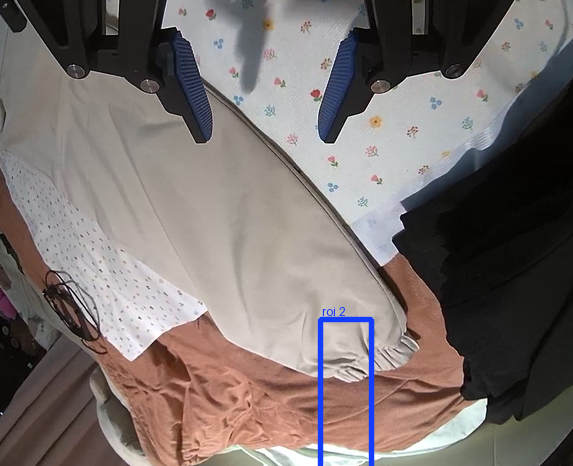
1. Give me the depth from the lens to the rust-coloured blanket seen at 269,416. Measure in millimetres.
408 millimetres
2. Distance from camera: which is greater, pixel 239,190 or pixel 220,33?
pixel 239,190
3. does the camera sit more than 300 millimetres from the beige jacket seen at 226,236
no
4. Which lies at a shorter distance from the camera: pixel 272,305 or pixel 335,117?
pixel 335,117
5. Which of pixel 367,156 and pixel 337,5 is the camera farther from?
pixel 367,156
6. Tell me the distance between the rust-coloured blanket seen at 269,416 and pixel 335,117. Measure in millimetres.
507 millimetres
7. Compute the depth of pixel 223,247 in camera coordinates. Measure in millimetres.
220 millimetres
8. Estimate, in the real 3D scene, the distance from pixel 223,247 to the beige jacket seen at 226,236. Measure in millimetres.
13 millimetres
